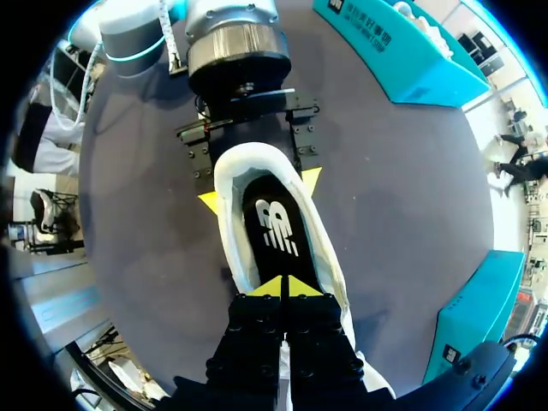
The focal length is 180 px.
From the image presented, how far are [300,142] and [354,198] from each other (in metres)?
0.103

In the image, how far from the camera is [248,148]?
0.299ft

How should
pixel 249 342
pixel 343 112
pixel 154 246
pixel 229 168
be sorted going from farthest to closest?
pixel 343 112
pixel 154 246
pixel 229 168
pixel 249 342

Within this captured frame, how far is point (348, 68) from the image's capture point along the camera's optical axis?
0.737 ft

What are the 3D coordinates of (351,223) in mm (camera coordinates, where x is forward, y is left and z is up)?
(214, -82, -17)

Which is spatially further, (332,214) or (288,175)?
(332,214)

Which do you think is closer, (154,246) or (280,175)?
(280,175)

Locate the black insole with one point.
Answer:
(279, 227)

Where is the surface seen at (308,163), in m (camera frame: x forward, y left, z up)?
(0.165, -0.021, 0.044)

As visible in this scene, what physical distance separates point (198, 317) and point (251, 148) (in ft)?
0.766

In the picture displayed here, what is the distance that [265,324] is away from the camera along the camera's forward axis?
68 mm

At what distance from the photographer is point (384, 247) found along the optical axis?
0.216 meters

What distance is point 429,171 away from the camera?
0.227 m

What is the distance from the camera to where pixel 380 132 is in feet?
0.730

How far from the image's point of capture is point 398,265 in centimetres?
21.7

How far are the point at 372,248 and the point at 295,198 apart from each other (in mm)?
153

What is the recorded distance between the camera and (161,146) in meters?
0.201

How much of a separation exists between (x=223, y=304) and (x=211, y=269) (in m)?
0.050
